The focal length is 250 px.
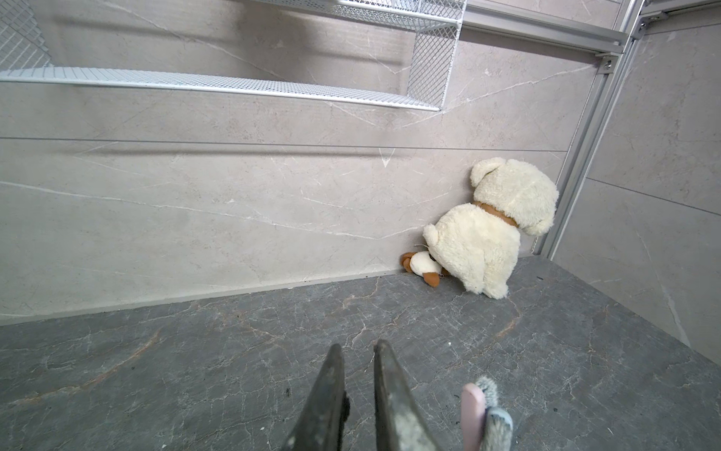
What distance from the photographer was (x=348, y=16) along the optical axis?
12.52 inches

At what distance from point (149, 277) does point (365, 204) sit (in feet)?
1.21

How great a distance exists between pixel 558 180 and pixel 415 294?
1.444ft

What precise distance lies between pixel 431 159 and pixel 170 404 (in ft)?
1.59

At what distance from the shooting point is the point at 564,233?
2.026 ft

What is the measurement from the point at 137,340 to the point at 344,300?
11.07 inches

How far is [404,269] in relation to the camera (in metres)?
0.55

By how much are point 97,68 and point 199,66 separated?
0.357 feet

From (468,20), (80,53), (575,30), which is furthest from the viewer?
(575,30)

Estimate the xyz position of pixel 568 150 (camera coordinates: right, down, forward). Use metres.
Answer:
(0.463, -0.157, 0.561)

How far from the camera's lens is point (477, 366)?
0.34 m

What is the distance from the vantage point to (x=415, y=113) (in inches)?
16.79

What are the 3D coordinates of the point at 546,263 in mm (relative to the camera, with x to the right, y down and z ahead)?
(424, 80, 583)

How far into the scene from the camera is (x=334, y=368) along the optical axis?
0.08 meters

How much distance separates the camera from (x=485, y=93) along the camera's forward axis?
0.45 meters

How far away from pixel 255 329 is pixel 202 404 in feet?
0.33

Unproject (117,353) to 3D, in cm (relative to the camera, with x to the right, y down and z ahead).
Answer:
(-29.9, 14.8, 31.9)

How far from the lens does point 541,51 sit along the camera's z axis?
0.45 m

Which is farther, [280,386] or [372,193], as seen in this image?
[372,193]

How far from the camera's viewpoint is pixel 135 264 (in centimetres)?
39.2

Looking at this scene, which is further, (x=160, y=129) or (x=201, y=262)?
(x=201, y=262)

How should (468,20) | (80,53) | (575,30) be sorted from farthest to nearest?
1. (575,30)
2. (468,20)
3. (80,53)

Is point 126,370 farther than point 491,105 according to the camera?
No
